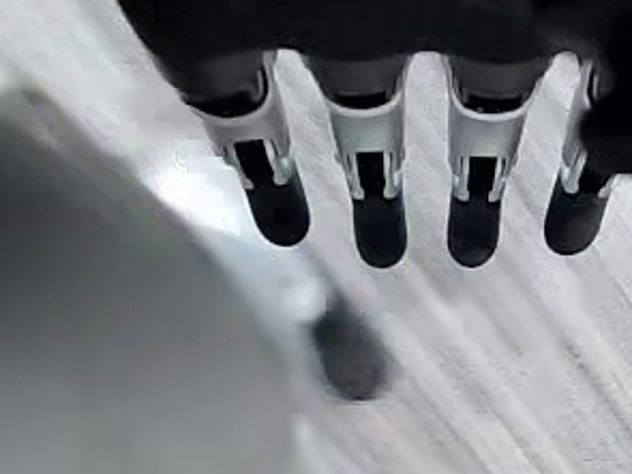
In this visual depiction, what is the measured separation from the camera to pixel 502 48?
7.7cm

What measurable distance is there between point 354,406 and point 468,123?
45.0cm

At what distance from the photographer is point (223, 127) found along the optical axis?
0.135 metres

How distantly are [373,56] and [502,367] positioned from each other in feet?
1.759

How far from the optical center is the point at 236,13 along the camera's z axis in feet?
0.263

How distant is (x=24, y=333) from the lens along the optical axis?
0.511 feet

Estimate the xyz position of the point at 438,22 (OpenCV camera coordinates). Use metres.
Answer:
(0.013, -0.022, 0.074)

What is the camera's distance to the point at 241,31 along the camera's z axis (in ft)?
0.270

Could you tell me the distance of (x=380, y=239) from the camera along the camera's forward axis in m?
0.192

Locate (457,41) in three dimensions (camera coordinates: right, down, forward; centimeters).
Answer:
(1.6, -2.1, 7.7)

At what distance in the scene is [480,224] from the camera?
0.182m

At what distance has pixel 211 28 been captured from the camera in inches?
3.28

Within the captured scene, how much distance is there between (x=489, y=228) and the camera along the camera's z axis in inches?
7.24

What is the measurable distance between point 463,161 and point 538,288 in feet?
1.502

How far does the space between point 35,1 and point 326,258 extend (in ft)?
0.932

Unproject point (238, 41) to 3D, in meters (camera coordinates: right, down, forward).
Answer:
(-0.009, -0.022, 0.086)

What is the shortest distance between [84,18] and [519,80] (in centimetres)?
51.6

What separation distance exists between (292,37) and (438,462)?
21.34 inches
